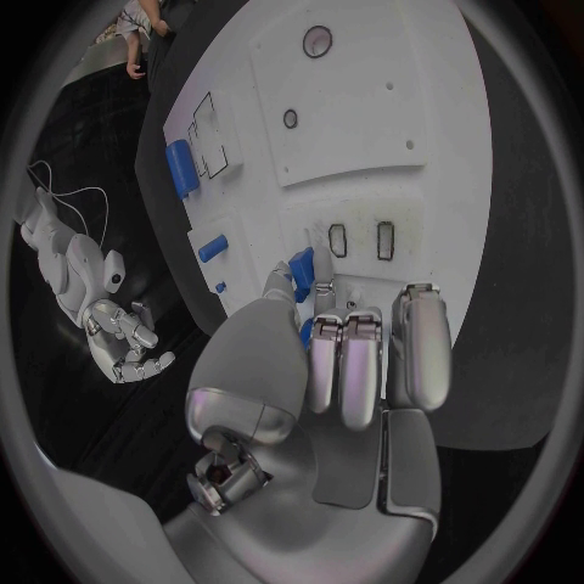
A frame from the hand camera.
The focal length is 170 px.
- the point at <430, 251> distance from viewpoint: 9.6 cm
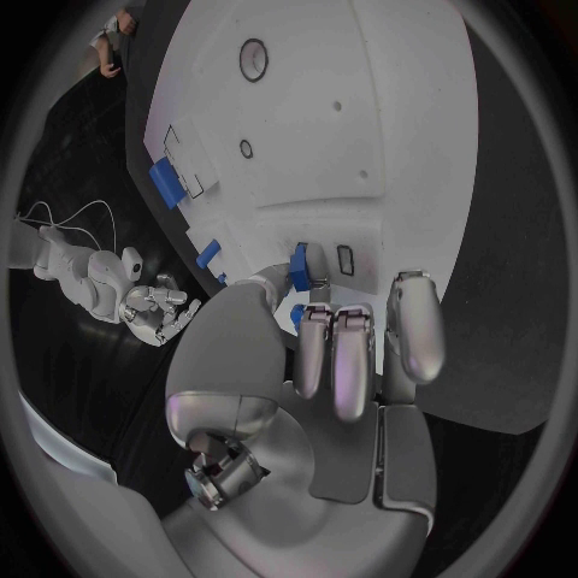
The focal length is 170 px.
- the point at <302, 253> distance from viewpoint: 12.8 cm
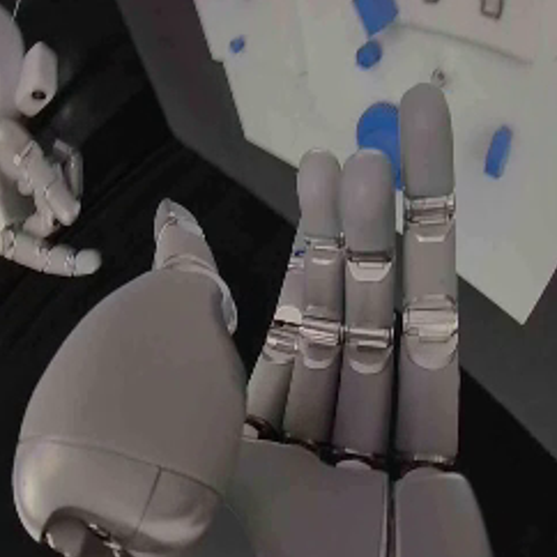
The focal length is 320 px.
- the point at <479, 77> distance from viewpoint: 16.1 cm
